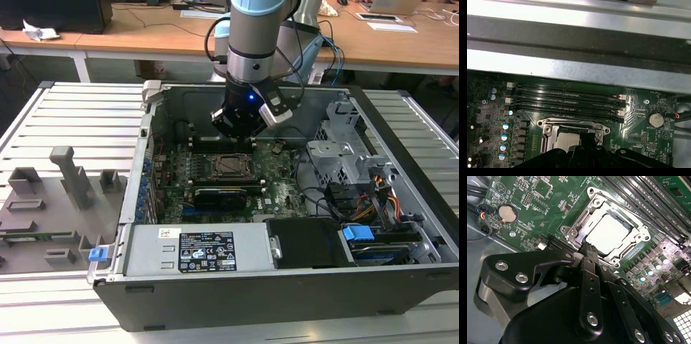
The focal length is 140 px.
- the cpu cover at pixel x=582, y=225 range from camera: 168mm.
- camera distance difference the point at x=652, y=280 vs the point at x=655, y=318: 135mm.
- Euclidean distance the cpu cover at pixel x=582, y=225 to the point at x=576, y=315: 124mm.
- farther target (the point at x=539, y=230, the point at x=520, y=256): The point at x=539, y=230.
